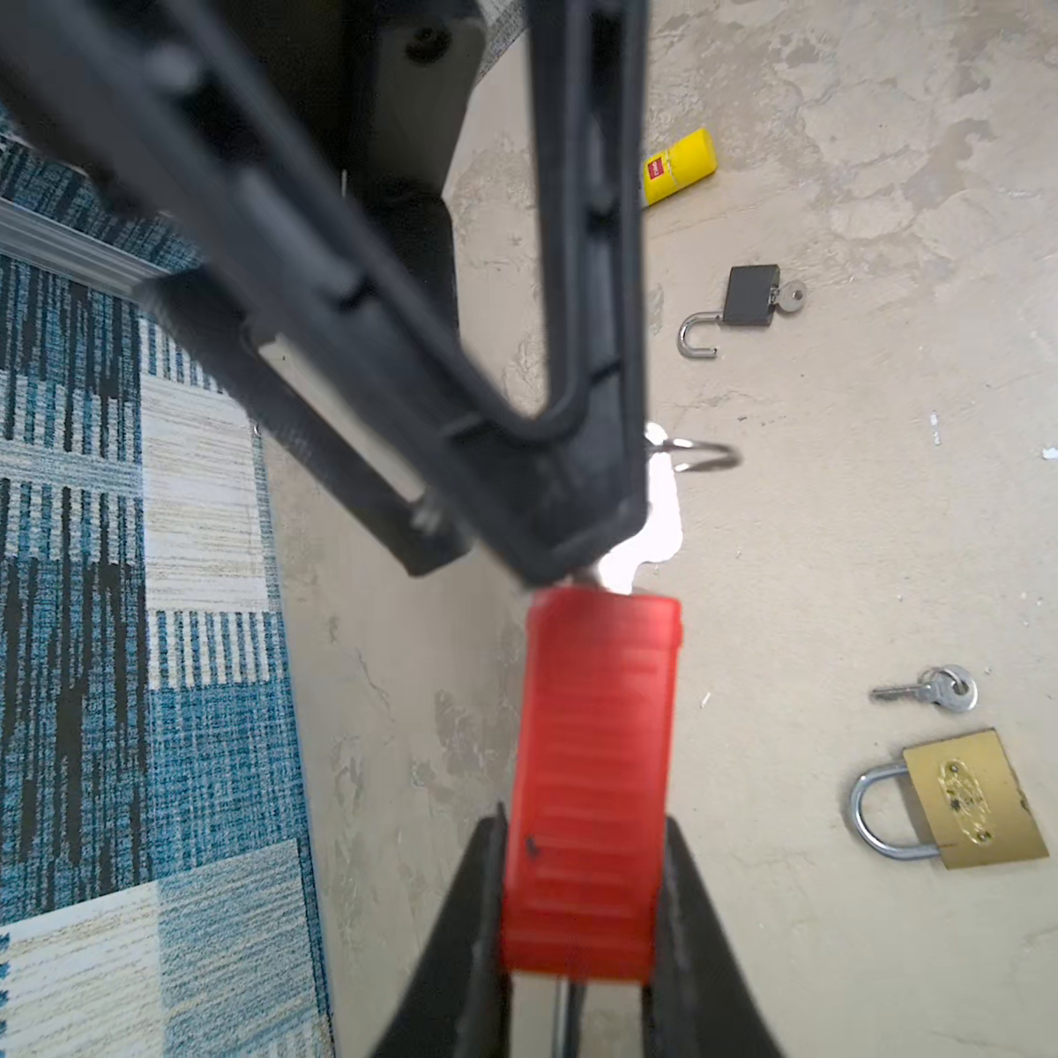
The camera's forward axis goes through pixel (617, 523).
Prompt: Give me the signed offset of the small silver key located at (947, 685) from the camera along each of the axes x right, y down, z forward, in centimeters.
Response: [16.9, 7.6, 27.7]

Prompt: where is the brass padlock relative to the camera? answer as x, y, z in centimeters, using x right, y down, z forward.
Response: [16.8, 12.4, 25.1]

